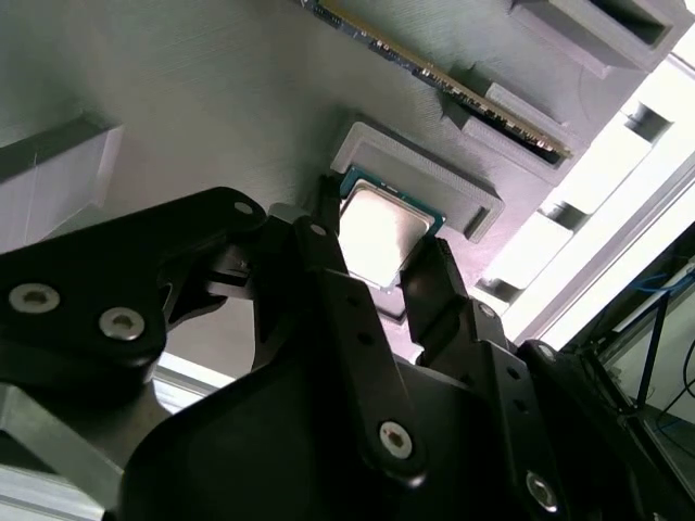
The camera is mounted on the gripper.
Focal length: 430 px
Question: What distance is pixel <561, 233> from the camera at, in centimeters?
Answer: Approximately 16.9 centimeters.

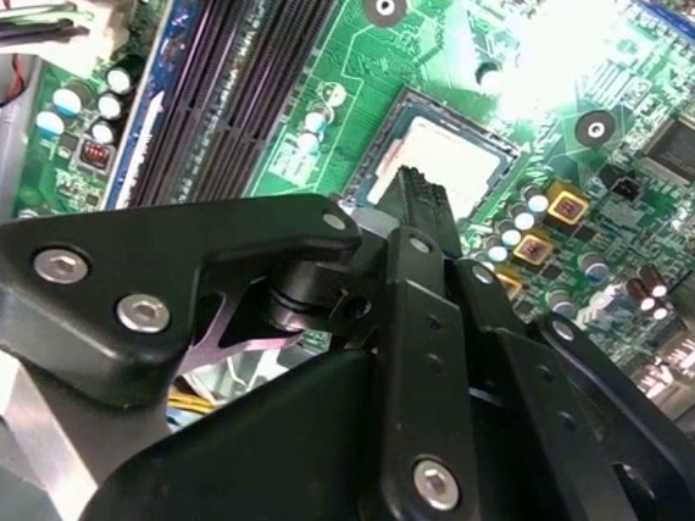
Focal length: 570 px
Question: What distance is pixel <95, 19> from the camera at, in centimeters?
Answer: Approximately 14.0 centimeters.

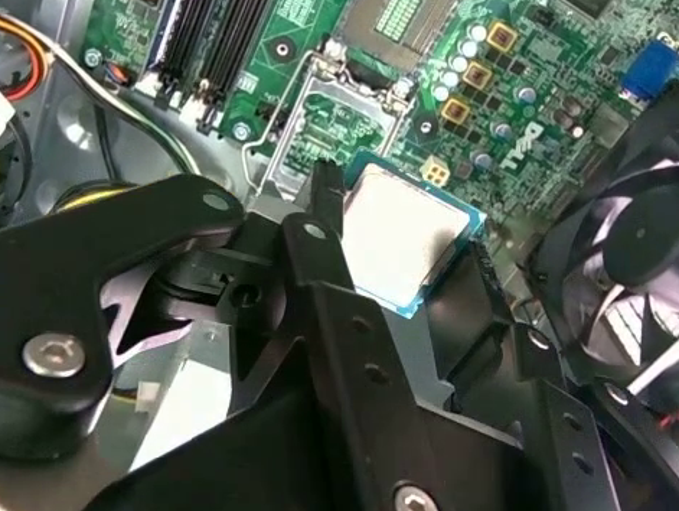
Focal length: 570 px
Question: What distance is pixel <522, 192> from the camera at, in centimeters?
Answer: Approximately 29.0 centimeters.

